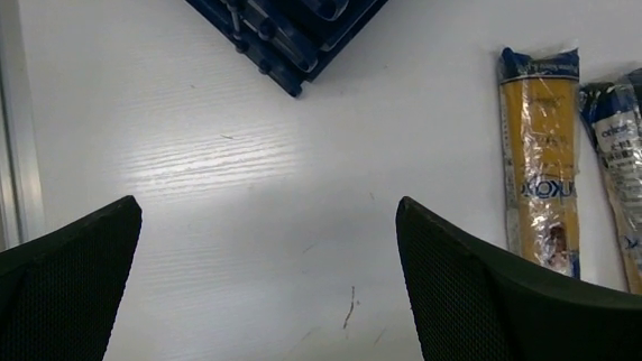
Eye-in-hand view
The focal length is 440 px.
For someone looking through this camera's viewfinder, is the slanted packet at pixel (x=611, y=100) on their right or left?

right

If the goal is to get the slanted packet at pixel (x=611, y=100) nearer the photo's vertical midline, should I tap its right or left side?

right

